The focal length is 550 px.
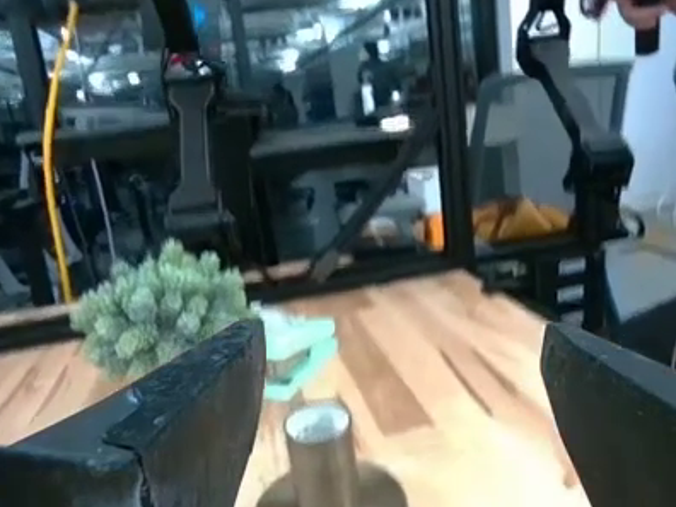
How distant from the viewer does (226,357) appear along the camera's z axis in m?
0.09

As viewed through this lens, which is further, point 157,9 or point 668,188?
point 668,188

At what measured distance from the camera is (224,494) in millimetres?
83

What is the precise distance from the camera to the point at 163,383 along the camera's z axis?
7.7cm

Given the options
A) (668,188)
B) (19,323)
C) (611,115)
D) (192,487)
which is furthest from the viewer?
(668,188)

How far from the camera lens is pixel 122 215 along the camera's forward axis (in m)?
3.00

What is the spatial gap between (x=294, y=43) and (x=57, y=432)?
3164 mm

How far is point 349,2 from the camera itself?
299.8cm

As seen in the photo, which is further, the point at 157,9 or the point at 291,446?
the point at 157,9

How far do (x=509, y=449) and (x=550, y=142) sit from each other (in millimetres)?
1026

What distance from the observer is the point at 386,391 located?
18.88 inches

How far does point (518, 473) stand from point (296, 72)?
2.93 meters

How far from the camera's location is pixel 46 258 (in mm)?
2086

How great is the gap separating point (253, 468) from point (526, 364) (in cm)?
25.9

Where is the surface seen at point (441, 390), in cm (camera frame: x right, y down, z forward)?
(8.8, 11.7, 47.2)

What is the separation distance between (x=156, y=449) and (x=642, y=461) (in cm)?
6.3

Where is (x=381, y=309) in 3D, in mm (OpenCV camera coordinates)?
(53, 68, 674)

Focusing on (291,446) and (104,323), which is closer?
(291,446)

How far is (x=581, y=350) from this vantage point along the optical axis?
0.09 meters

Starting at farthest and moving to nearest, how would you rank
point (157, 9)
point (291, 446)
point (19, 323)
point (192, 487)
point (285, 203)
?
point (285, 203) → point (19, 323) → point (157, 9) → point (291, 446) → point (192, 487)

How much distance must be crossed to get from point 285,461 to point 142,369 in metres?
0.14

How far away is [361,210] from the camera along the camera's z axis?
73.7 cm

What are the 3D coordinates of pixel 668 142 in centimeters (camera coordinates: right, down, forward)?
(191.1, -64.2, 316.6)
